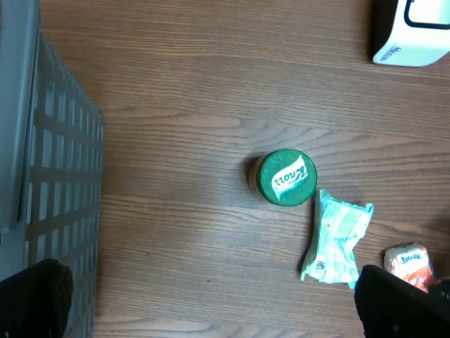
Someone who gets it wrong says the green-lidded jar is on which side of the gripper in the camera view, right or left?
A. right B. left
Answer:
B
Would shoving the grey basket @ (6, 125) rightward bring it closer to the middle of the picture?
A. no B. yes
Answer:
B
